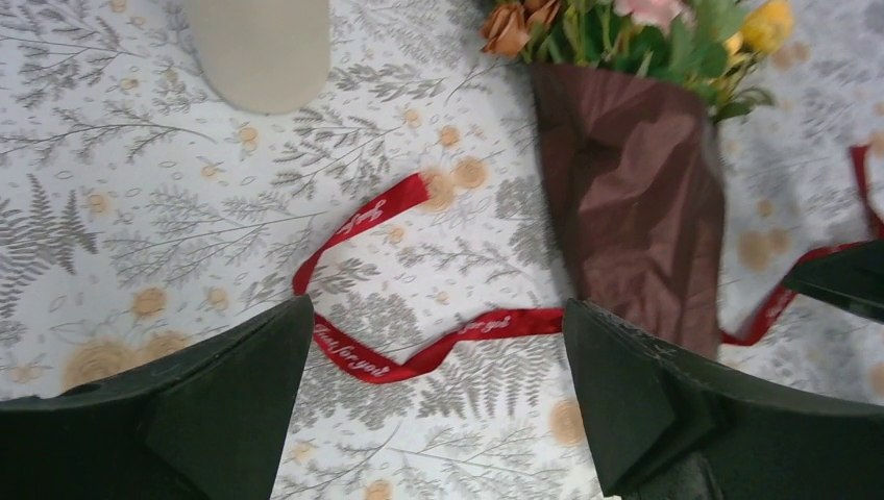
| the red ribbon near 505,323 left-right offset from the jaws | right by 0.05 m |
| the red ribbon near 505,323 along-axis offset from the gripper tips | 0.12 m |
